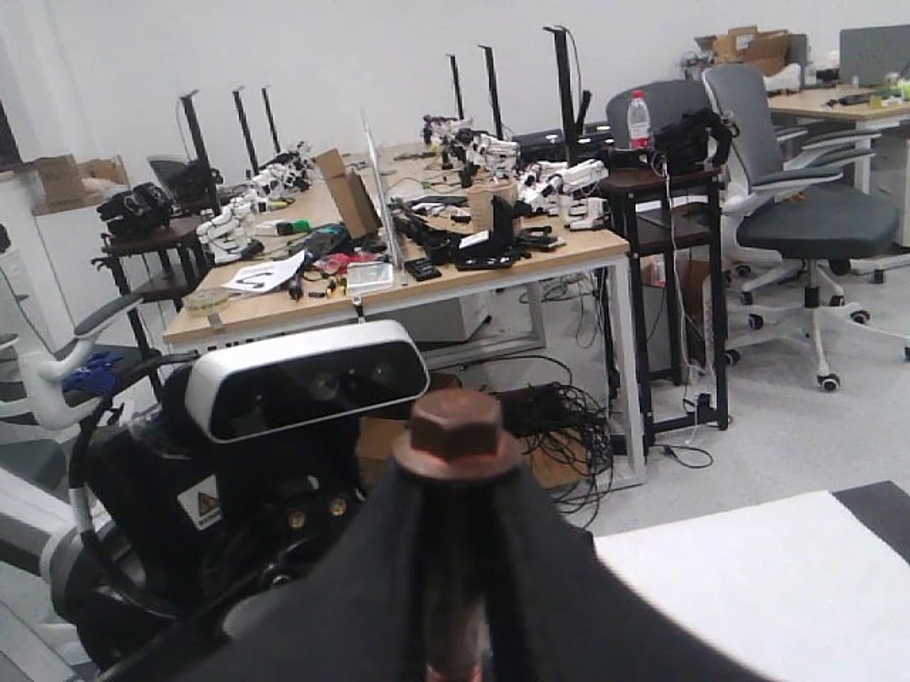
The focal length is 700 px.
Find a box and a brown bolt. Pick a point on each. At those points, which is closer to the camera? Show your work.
Box: pixel (351, 199), depth ≈ 217.2 cm
Brown bolt: pixel (457, 441), depth ≈ 9.7 cm
Comparison: 9.7 < 217.2
Closer: brown bolt
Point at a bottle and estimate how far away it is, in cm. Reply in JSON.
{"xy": [636, 117], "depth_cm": 218.2}
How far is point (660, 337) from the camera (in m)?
2.505
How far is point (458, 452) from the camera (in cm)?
9.7
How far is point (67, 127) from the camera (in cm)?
380.7
